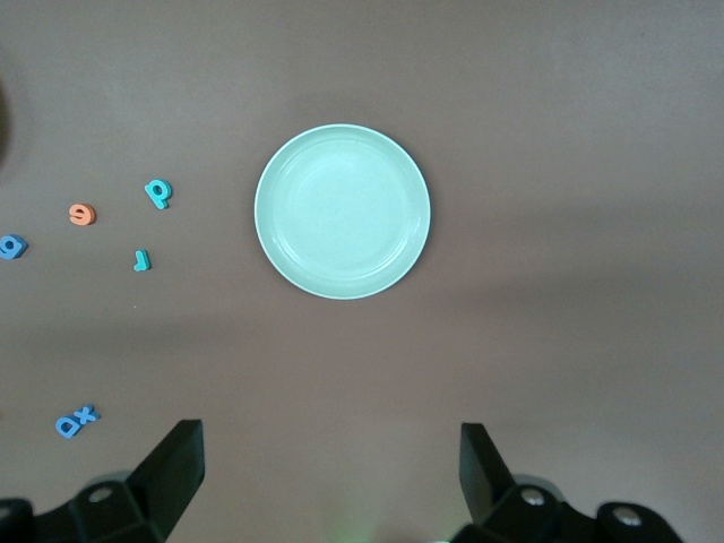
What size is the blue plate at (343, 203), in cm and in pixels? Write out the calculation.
Actual size ≈ 19.9 cm
Edges: (342, 125), (342, 299)
Size in pixels = 299 − 125 = 174 px
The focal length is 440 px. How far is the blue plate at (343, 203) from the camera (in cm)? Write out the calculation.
Depth = focal length × actual size / size in pixels = 440 × 19.9 / 174 = 50.3 cm
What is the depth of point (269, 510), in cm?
65.1
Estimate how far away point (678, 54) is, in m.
0.46
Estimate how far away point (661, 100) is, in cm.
47.3
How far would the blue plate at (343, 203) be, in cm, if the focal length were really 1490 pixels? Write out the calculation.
Depth = focal length × actual size / size in pixels = 1490 × 19.9 / 174 = 170.4 cm
